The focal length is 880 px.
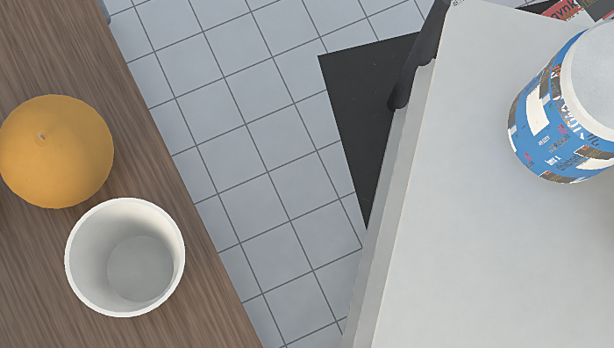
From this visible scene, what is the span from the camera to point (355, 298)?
0.86 meters

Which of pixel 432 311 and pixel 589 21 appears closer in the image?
pixel 432 311

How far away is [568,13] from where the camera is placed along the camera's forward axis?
90.2cm

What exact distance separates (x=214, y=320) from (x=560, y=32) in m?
0.33

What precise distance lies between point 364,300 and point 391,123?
244 mm

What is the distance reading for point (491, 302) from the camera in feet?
1.96

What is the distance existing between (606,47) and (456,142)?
13.8 cm

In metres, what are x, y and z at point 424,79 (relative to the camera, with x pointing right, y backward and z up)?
(0.102, -0.768, 0.082)

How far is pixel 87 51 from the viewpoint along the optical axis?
2.223ft

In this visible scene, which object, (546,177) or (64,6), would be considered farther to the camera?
(64,6)

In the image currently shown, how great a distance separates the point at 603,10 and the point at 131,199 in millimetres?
564

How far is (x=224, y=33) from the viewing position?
3.027ft

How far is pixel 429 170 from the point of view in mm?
614

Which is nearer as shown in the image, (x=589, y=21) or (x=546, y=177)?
(x=546, y=177)

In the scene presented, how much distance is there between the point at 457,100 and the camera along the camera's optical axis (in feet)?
2.05

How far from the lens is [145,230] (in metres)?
0.63

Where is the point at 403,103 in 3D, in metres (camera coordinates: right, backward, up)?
(0.097, -0.880, 0.071)
